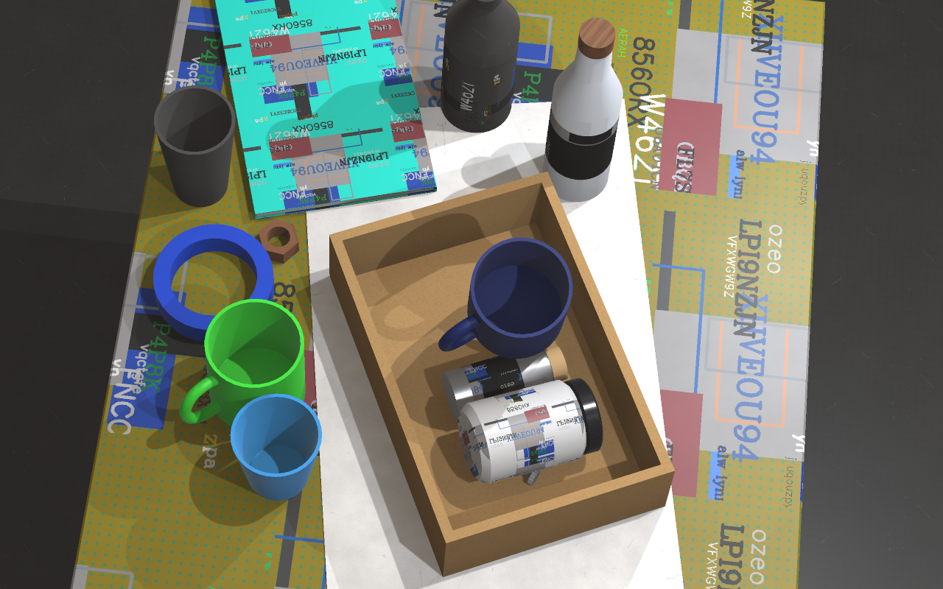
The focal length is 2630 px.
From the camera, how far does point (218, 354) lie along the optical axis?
2.25 meters

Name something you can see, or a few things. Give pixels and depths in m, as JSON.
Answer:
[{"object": "mug", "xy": [515, 300], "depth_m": 2.244}]

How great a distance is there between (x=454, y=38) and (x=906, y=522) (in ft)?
3.10

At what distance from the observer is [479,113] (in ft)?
7.75

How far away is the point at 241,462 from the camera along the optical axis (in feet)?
7.06

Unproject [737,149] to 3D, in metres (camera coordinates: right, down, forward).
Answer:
(0.242, -0.132, 2.399)

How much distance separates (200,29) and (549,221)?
39.2cm

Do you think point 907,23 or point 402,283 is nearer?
point 402,283

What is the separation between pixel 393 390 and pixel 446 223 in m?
0.18

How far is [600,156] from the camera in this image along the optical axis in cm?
230.2

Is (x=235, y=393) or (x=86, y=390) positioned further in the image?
(x=86, y=390)

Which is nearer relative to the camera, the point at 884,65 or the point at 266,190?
the point at 266,190

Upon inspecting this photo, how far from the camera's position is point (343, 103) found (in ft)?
7.84

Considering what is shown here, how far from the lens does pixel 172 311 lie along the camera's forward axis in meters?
2.27

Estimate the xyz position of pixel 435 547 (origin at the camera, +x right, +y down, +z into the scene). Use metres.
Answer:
(-0.030, 0.210, 2.183)

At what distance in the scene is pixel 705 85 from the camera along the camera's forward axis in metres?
2.43

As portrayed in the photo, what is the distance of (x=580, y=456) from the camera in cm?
220.2

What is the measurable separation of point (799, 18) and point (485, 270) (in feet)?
1.50
